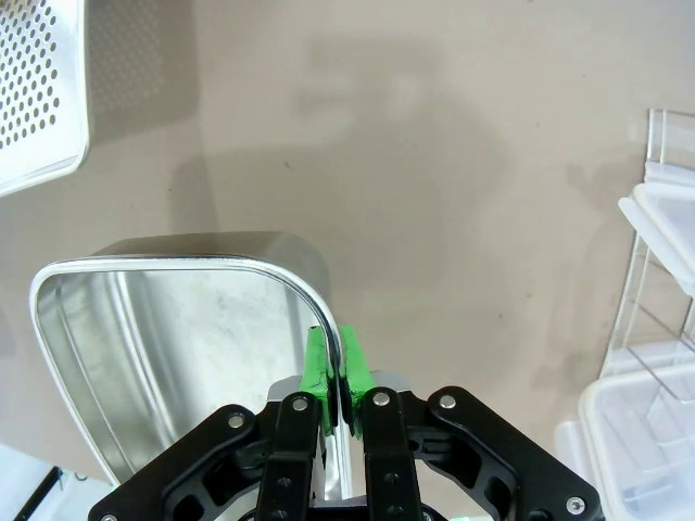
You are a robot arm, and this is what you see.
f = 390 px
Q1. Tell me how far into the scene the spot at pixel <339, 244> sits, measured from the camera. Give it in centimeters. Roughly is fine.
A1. It's roughly 26 cm from the lens.

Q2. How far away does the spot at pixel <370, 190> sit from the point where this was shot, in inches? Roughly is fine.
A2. Looks like 10 in.

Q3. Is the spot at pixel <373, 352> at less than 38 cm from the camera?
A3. yep

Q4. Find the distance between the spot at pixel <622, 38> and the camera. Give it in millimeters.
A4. I'd say 196 mm.

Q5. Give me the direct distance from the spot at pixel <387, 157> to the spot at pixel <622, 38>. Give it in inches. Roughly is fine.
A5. I get 8 in.

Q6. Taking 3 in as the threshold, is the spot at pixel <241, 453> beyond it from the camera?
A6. yep

